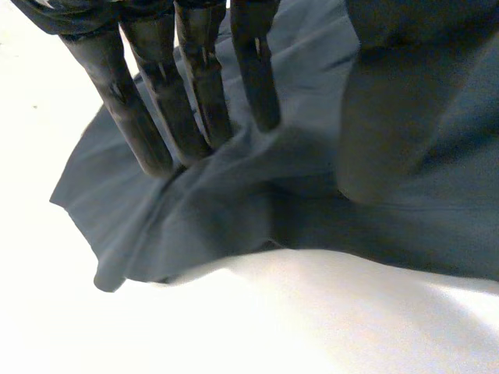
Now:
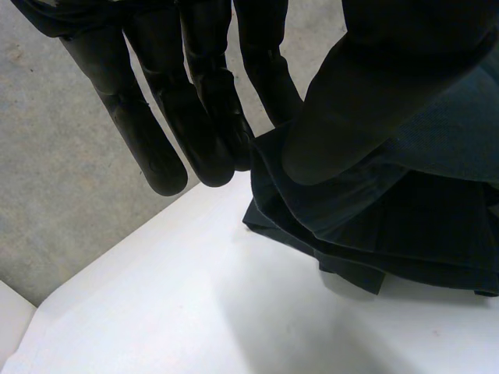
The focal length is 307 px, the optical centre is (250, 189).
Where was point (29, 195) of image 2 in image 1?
out of view
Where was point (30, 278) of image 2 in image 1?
out of view
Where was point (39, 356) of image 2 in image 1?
out of view
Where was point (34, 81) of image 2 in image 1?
out of view
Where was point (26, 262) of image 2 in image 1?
out of view
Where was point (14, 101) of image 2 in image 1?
out of view
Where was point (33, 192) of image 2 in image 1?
out of view
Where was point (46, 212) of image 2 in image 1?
out of view
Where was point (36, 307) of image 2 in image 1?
out of view
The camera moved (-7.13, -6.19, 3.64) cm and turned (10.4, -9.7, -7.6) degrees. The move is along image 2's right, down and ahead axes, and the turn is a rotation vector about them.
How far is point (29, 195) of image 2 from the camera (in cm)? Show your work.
Match in image 1: out of view, so can't triangulate
Depth by eye ~ 62.3 cm
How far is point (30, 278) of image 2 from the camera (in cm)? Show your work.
Match in image 1: out of view, so can't triangulate
Depth by eye ~ 66.1 cm
